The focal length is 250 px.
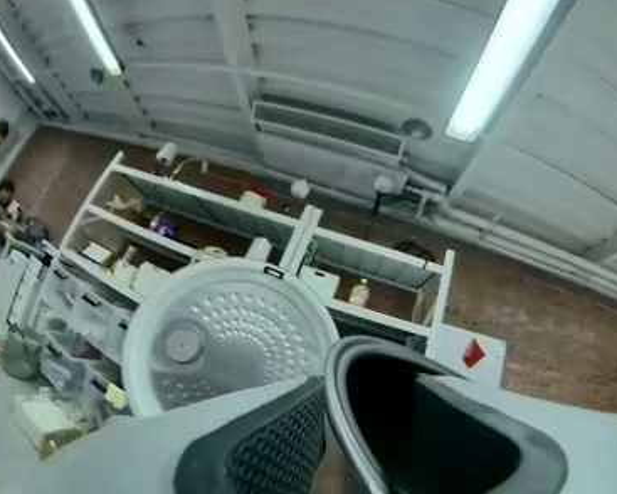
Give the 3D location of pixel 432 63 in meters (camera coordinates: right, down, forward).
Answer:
(0.706, -1.153, 1.239)

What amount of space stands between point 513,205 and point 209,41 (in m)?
3.050

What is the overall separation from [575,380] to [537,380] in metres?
0.572

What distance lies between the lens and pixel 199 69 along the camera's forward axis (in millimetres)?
2058

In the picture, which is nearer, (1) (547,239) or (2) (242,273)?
(2) (242,273)

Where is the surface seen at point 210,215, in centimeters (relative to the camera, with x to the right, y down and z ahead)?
(-84.8, -26.7, 221.1)

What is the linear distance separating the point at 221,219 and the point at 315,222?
3.031ft

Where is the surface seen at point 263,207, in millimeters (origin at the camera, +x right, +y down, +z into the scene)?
(-341, -293, 1917)

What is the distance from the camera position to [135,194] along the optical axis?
8.360 ft

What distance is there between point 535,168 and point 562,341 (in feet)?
5.940

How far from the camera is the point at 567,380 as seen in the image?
1514 millimetres

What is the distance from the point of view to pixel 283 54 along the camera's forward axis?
1.644 meters

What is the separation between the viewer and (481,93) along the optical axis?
94.7 centimetres

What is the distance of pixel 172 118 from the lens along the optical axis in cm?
291.0

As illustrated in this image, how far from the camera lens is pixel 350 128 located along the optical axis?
1.766 m

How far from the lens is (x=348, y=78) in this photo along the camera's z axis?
1618 millimetres

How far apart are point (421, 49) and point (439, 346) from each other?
182.3 centimetres

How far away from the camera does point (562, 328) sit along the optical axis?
1718mm

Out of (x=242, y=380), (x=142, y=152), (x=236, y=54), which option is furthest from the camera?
(x=142, y=152)

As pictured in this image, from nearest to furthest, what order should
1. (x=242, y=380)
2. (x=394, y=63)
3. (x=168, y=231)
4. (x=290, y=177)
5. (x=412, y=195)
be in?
(x=242, y=380), (x=394, y=63), (x=168, y=231), (x=412, y=195), (x=290, y=177)

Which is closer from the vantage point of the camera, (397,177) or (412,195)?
(397,177)

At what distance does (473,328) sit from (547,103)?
1872 mm

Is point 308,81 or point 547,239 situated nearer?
point 308,81
